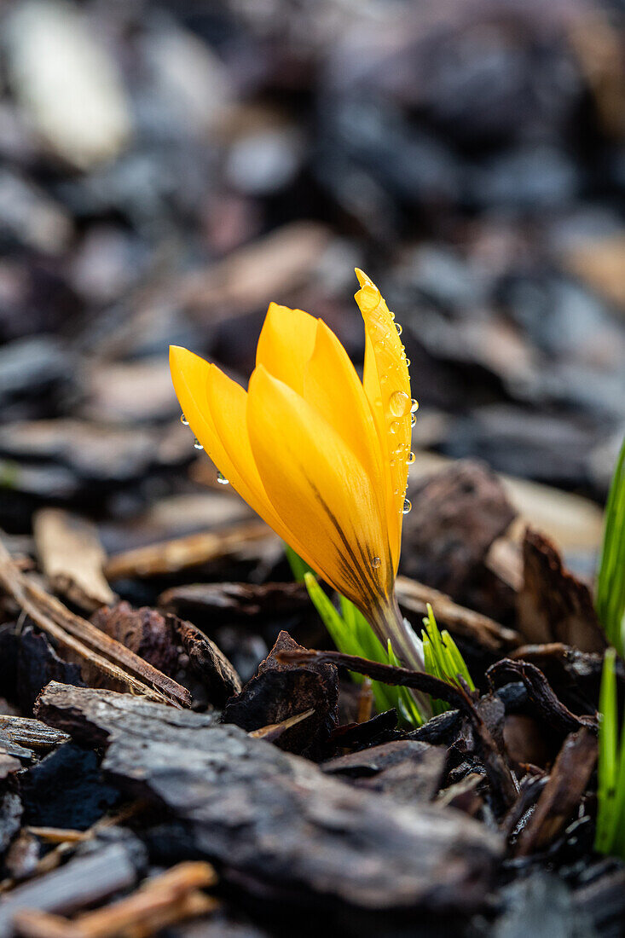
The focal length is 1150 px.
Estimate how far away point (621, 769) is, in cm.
11.7
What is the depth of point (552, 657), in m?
0.158
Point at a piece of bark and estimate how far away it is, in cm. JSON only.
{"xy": [282, 812], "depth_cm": 11.1}
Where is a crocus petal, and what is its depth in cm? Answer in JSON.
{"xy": [386, 396], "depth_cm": 13.2}
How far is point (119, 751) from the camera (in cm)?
11.9
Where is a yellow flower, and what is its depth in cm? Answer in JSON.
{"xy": [319, 448], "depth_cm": 12.4}
